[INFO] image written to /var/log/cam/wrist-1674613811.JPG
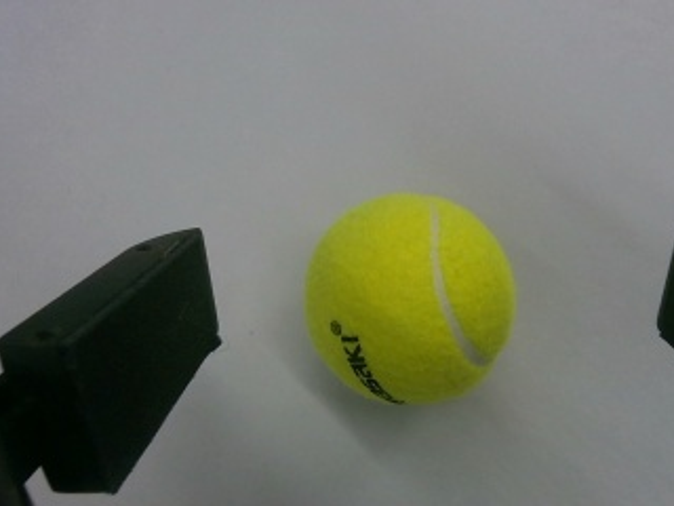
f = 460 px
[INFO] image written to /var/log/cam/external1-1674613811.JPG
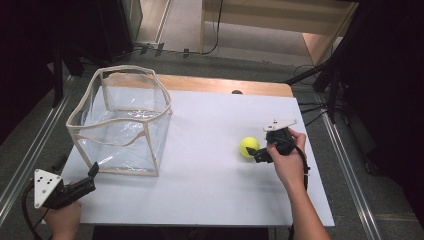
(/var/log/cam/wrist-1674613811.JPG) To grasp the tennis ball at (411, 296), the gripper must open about 0.061 m.
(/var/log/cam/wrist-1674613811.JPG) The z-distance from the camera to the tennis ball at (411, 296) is 0.119 m.
